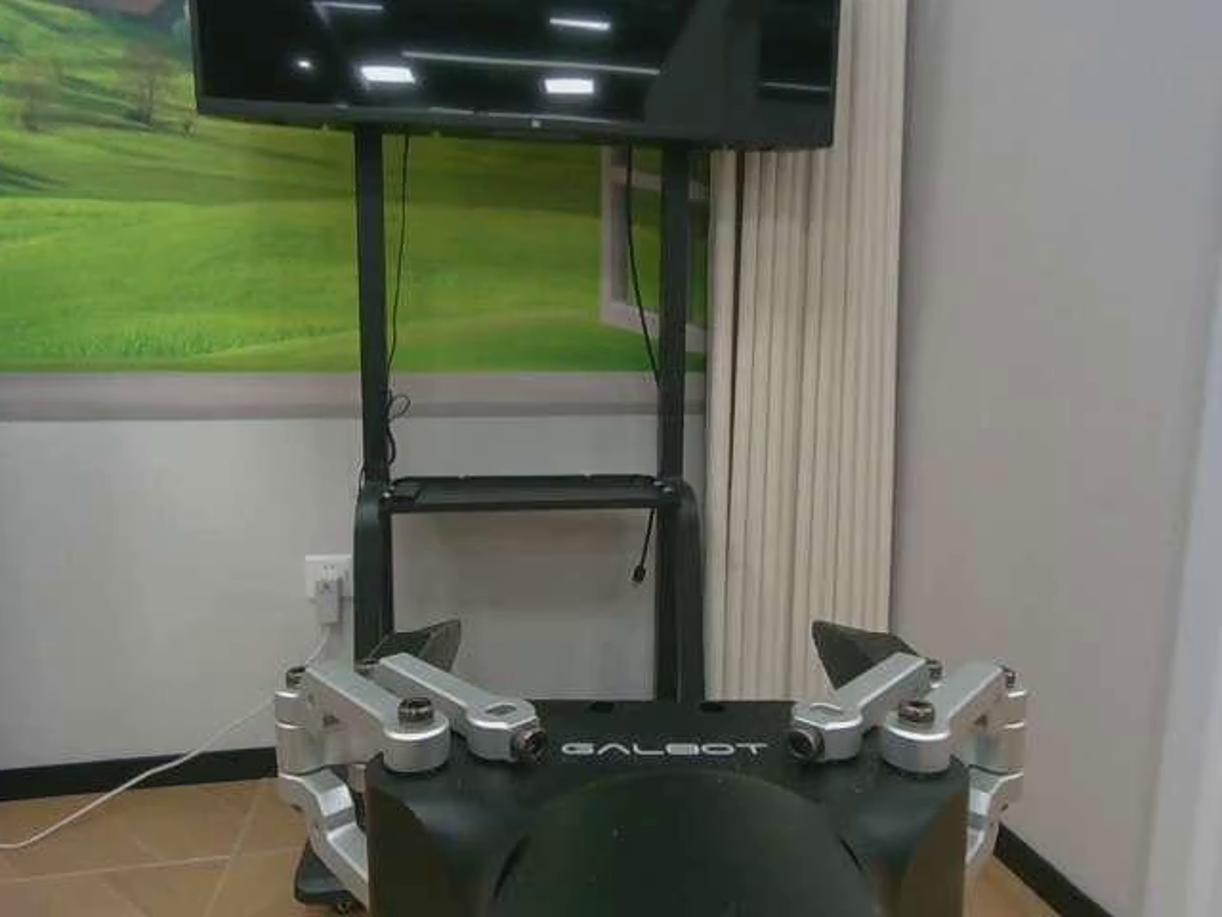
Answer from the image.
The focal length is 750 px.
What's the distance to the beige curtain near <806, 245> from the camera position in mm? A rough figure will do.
1356 millimeters
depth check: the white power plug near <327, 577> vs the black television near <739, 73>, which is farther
The white power plug
